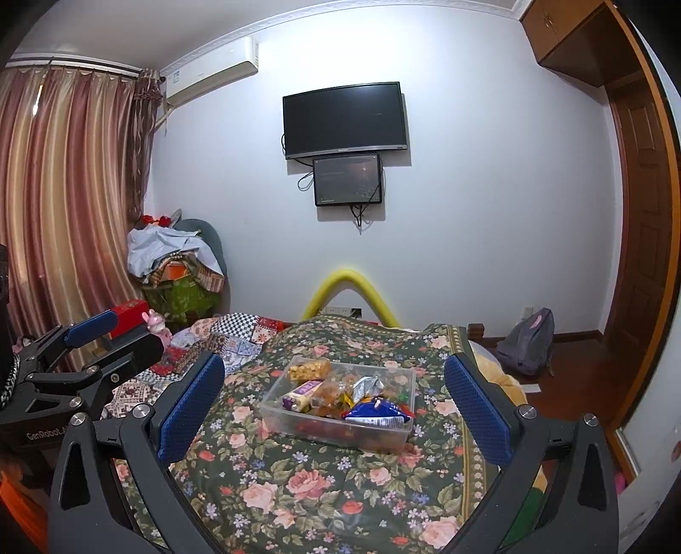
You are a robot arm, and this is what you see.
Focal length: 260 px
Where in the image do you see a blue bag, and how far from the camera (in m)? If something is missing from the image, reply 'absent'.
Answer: <375, 411>, 0.4 m
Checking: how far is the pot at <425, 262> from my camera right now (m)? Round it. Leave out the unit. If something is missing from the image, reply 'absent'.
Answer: absent
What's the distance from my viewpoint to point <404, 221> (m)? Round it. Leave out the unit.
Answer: 1.5
